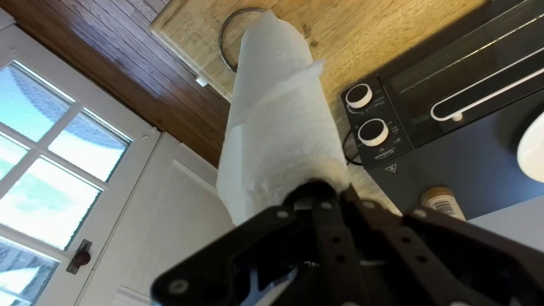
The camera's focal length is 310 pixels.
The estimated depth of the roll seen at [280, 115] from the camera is 16.4 centimeters.
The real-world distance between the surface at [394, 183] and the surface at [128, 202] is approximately 135.9 centimeters.
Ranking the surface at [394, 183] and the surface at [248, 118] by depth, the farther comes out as the surface at [394, 183].
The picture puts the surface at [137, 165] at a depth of 163.5 centimeters.
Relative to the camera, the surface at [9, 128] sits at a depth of 124.2 centimeters.
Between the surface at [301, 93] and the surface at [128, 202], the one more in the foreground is the surface at [301, 93].
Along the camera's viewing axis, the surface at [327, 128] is 16.2 centimeters out.
